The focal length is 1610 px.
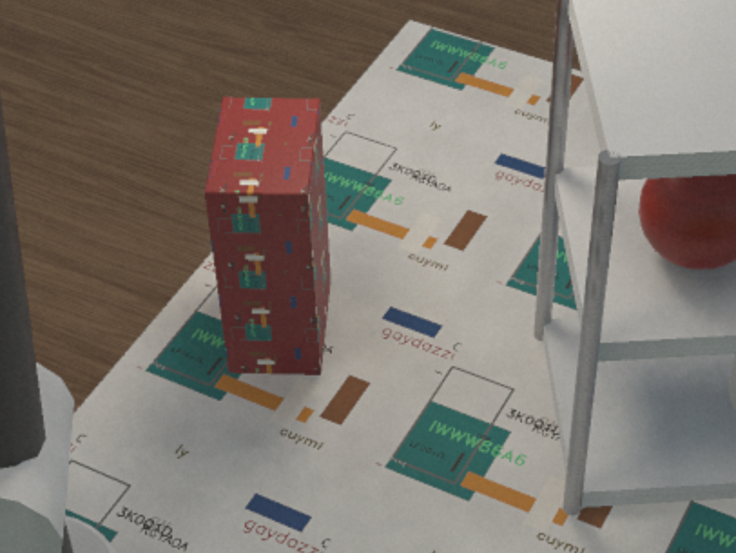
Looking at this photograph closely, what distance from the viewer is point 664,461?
1054 millimetres

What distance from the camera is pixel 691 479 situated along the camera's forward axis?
1.043 metres

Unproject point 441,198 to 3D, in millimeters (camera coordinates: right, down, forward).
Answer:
(58, -61, 1265)

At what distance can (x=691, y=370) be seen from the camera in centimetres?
111.0

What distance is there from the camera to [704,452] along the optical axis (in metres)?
1.059

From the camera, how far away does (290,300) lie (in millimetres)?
1084

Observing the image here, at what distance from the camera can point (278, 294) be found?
1081 mm

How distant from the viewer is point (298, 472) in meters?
1.077

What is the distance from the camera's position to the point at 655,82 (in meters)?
0.879

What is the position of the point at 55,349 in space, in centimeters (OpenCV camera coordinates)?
(-40.1, 9.3, 207.3)

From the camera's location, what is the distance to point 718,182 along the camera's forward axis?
3.064 feet

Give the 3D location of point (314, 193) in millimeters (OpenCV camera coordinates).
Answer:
(-35, -55, 1059)
